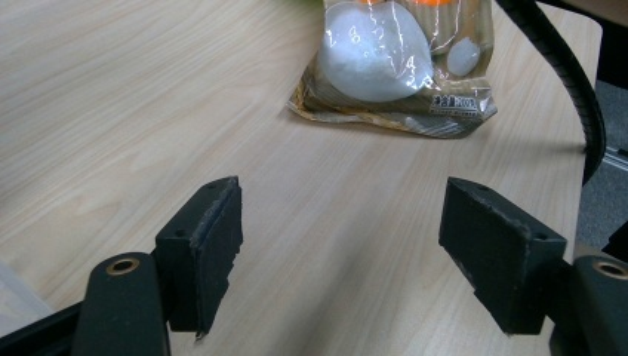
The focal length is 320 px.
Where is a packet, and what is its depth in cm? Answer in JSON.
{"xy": [396, 71], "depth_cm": 21.9}
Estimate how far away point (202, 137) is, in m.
0.22
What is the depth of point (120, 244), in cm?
17.3
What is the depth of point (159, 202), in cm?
18.9
